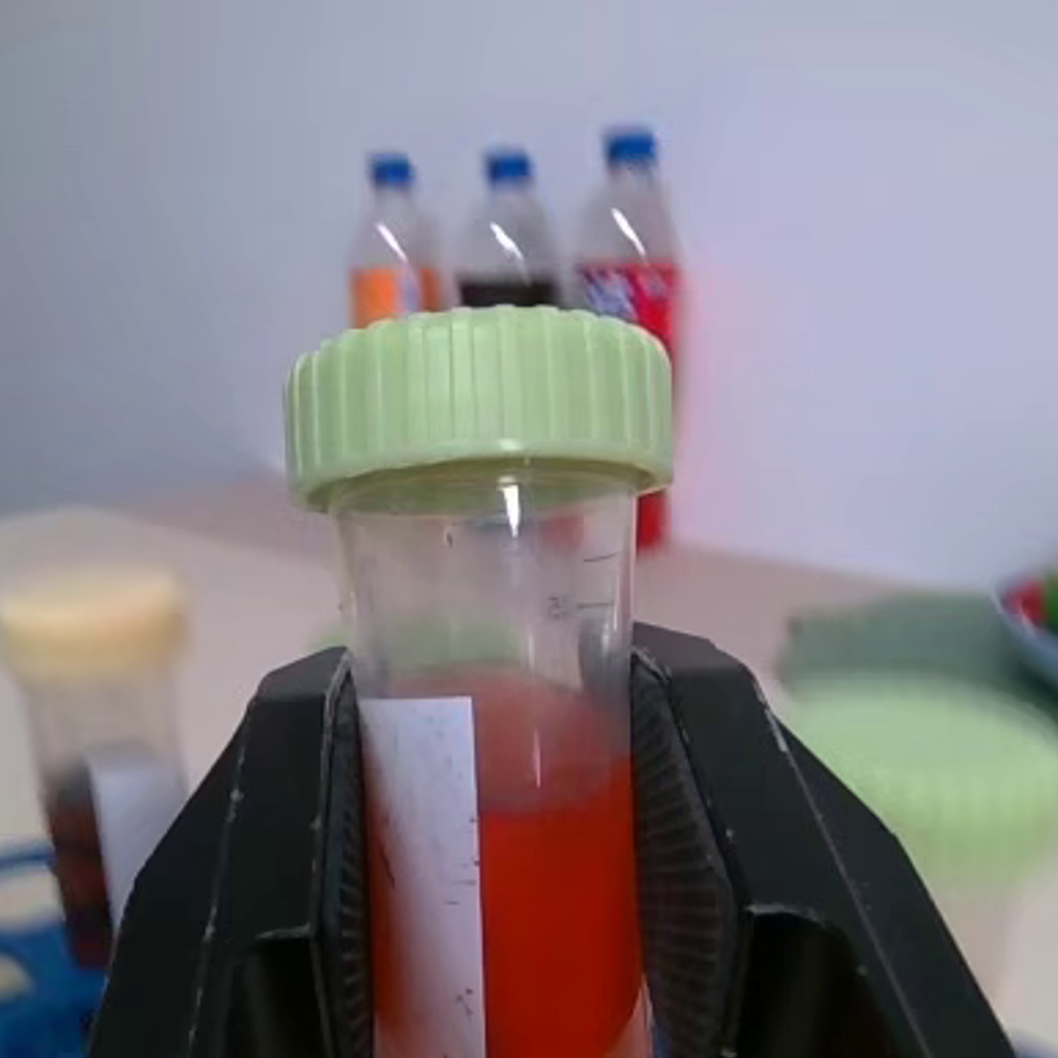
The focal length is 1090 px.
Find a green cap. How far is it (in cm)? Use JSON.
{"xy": [502, 382], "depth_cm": 7.5}
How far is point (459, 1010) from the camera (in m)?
0.08
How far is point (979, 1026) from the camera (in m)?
0.06
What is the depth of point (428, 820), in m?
0.08
